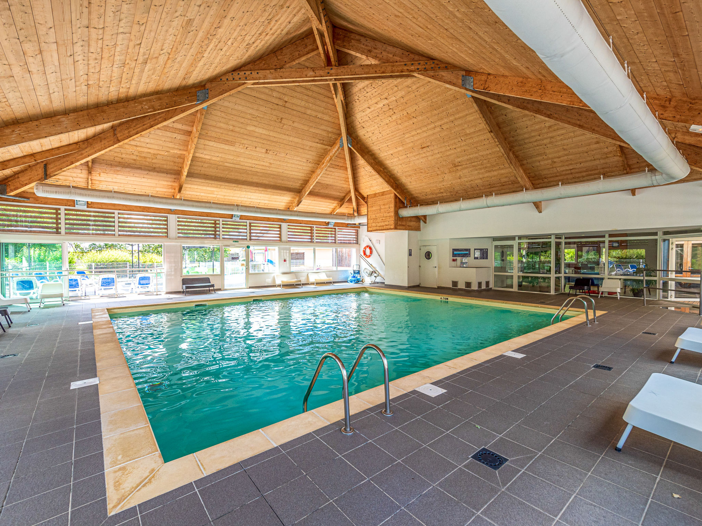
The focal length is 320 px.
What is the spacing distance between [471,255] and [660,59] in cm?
967

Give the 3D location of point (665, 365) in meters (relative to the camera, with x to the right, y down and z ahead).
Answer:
(3.88, 1.26, 3.95)

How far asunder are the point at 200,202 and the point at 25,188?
158 inches

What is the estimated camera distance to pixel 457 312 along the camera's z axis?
8641 millimetres

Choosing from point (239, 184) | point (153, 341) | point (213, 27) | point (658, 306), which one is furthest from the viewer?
point (239, 184)

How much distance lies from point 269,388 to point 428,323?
442 centimetres

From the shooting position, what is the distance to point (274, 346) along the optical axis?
18.2 ft

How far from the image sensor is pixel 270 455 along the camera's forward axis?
7.04ft

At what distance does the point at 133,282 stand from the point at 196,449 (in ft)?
33.7

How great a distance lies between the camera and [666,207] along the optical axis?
840 cm

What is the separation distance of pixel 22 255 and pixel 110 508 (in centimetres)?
1094

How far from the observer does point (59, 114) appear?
532cm

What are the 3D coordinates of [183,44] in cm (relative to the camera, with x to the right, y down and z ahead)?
(-256, -334, 489)

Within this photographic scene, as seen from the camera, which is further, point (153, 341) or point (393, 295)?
point (393, 295)

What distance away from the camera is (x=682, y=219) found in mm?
8133

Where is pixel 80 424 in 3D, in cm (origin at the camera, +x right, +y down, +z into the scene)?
(-222, 133, 262)

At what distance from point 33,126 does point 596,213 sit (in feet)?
43.3

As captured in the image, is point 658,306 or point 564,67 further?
point 658,306

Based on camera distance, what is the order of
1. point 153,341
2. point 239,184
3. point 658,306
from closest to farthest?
point 153,341 < point 658,306 < point 239,184

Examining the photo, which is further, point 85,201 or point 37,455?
point 85,201

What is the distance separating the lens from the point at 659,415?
2.07m

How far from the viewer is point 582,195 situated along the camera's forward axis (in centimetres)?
851

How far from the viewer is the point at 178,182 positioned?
410 inches
